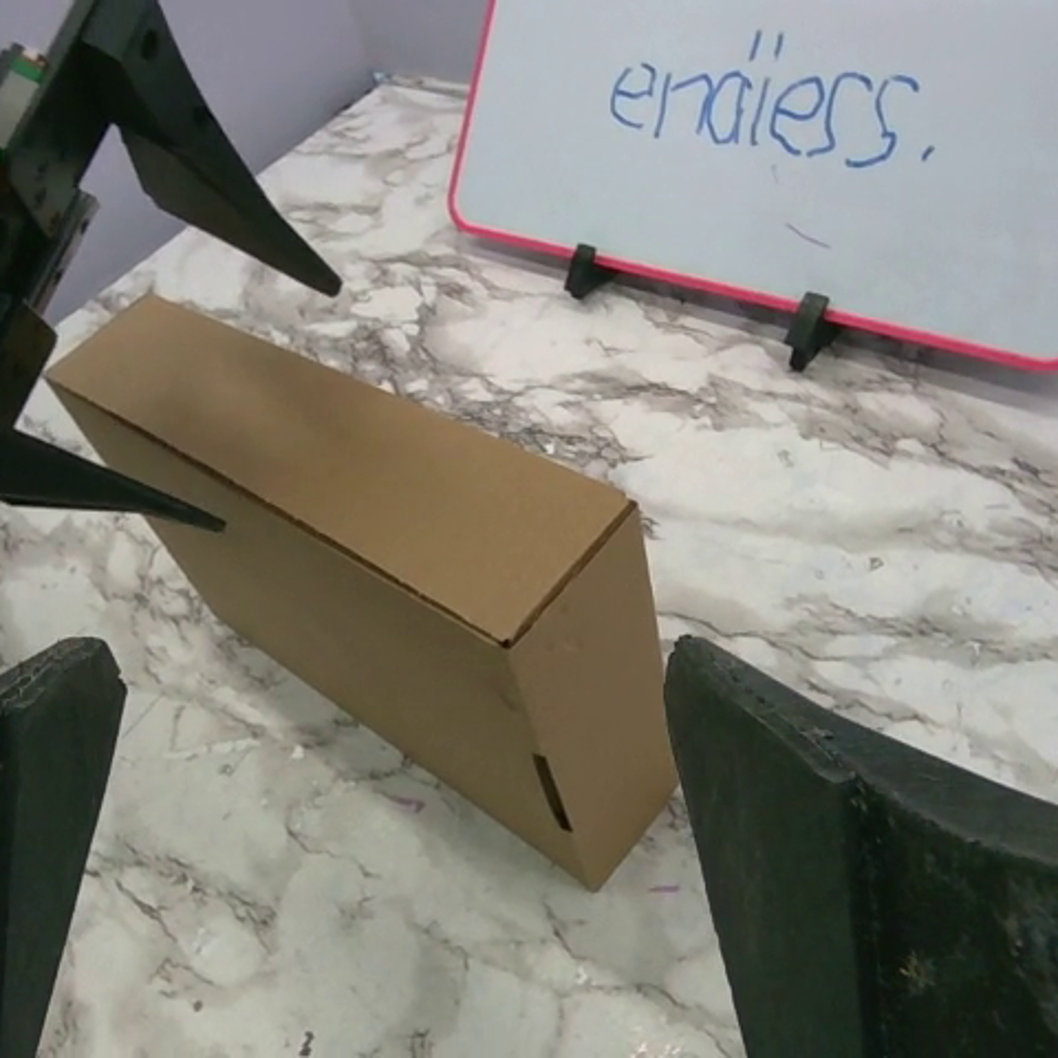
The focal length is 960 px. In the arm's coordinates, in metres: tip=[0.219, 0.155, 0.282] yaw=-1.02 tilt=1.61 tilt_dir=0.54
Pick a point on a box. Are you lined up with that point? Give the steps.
Box: at (426, 563)
Where the gripper would land, going straight down: below the picture
Offset right in the picture ≈ -0.016 m
Offset up in the picture ≈ 0.094 m
Picture right, in the arm's axes = (cos(yaw), sin(yaw)) = (cos(-1.02), sin(-1.02)) = (0.523, -0.852)
Picture up, in the arm's axes = (-sin(yaw), cos(yaw)) = (0.852, 0.523)
Move = offset right · picture right + offset up · picture up = -0.016 · (0.523, -0.852) + 0.094 · (0.852, 0.523) = (0.072, 0.063) m
Target = tip + move = (0.219, 0.155) + (0.072, 0.063) = (0.291, 0.218) m
Length of the move = √(0.072² + 0.063²) = 0.096 m
Lined up (within 0.02 m)? 0.096 ≥ 0.02, so no
